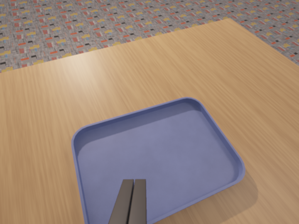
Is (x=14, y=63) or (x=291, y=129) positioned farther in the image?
(x=14, y=63)

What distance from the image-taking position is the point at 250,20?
2048mm

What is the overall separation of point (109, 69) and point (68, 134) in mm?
149

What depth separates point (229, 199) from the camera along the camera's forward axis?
22.3cm

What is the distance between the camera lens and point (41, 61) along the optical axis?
1.431 meters

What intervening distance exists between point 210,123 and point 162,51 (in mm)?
199

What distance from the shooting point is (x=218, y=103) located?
314 millimetres

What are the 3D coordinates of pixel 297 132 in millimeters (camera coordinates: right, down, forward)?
(238, 32, 289)

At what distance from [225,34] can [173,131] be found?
0.324 m

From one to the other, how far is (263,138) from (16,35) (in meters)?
2.060

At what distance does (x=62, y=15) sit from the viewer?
1.863m

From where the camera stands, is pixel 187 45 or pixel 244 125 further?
pixel 187 45

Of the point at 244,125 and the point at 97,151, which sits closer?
the point at 97,151

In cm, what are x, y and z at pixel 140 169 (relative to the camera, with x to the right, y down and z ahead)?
(-1.2, 7.5, 23.5)

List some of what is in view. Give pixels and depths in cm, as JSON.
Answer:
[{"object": "tray", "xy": [155, 154], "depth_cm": 24.8}]

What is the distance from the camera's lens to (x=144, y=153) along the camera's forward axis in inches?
9.75

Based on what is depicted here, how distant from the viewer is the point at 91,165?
235 mm

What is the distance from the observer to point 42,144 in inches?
9.84
